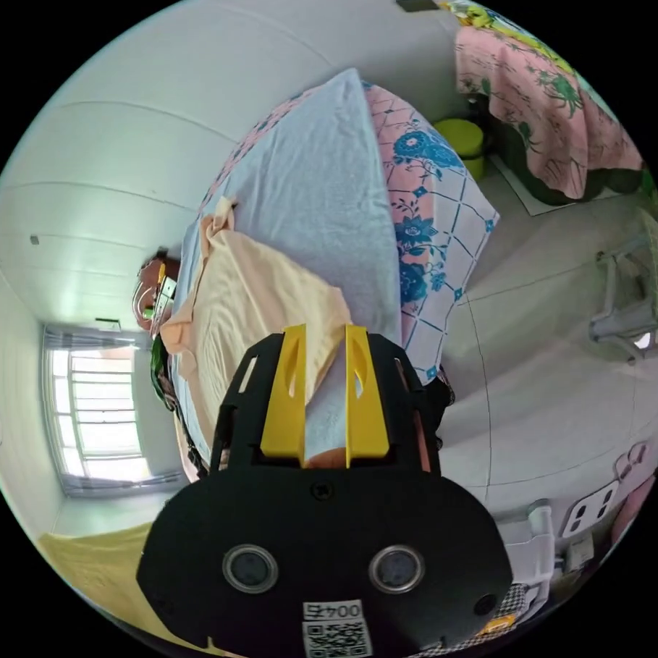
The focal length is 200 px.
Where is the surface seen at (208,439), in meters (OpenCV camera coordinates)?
(-0.354, 0.319, 0.480)

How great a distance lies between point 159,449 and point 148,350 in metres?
1.798

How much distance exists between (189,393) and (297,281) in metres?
0.741

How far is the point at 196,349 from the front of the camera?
0.620 meters

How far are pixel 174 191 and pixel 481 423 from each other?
213.1cm

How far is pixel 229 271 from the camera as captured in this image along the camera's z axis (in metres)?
0.463

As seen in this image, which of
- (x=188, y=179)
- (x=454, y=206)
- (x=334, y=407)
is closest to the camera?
(x=454, y=206)

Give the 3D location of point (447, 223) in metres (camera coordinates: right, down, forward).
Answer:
(0.121, -0.109, 0.172)

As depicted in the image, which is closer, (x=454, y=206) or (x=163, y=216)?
(x=454, y=206)

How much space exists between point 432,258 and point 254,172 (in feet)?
1.903

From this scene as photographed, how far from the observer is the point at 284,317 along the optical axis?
298 mm

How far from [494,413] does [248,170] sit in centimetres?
137.7

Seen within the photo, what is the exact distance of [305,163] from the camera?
322mm

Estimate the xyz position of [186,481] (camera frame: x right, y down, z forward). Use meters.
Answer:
(-2.624, 2.742, 2.496)

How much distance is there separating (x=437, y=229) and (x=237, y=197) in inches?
23.84

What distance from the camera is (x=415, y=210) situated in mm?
190

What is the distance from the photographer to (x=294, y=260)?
302 mm

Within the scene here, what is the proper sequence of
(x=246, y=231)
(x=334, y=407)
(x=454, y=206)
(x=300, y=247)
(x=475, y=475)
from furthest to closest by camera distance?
(x=475, y=475)
(x=246, y=231)
(x=300, y=247)
(x=334, y=407)
(x=454, y=206)

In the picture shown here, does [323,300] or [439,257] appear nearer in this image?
[439,257]

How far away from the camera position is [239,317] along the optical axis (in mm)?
398

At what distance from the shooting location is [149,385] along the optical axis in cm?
259.8

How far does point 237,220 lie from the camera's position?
1.581ft
